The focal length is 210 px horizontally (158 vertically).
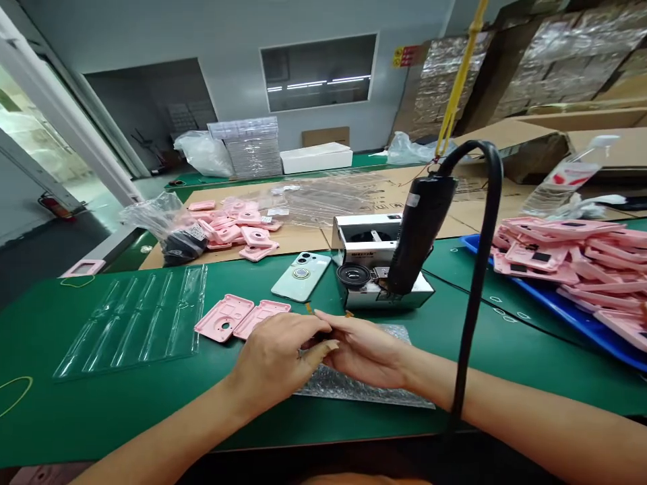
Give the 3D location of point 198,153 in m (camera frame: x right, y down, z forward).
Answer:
(-0.708, -0.674, 1.085)

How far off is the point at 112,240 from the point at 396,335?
0.95 meters

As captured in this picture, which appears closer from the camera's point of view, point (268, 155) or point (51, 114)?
point (51, 114)

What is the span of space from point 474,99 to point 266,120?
4925 mm

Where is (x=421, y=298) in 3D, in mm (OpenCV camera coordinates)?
(155, 124, 381)

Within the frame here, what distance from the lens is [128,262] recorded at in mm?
567

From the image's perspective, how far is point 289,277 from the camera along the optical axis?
445 millimetres

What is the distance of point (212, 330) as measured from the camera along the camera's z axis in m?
0.33

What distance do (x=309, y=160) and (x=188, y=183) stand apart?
0.77 m

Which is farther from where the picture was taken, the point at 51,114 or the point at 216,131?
the point at 216,131

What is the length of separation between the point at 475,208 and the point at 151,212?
0.92 metres

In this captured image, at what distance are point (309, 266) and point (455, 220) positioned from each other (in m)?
0.47

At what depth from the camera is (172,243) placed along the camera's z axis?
1.474ft

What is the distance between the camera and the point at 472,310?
0.19 metres

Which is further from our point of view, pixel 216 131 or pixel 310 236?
pixel 216 131

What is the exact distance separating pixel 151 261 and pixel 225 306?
1.097ft

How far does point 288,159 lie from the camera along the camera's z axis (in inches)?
44.38

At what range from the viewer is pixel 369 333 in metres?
0.24

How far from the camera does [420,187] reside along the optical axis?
232mm

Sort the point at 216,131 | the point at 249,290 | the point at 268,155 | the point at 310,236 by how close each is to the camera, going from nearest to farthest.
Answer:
the point at 249,290 → the point at 310,236 → the point at 216,131 → the point at 268,155

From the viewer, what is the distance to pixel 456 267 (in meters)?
0.51

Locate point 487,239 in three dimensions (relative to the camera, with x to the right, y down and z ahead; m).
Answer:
(0.110, -0.002, 0.170)

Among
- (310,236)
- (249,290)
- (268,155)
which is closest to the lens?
(249,290)
